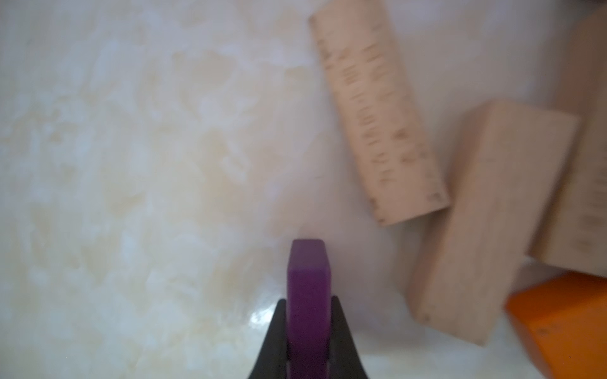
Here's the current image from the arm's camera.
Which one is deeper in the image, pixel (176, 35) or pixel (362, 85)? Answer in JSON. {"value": "pixel (176, 35)"}
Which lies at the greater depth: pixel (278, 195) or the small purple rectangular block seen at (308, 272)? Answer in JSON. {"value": "pixel (278, 195)"}
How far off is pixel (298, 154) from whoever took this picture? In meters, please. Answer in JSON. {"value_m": 0.096}
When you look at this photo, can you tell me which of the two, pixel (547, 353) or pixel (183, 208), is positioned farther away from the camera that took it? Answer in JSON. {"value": "pixel (183, 208)"}
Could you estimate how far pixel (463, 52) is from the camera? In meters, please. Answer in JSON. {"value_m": 0.079}
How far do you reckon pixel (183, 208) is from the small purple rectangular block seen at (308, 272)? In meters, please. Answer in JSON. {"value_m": 0.077}
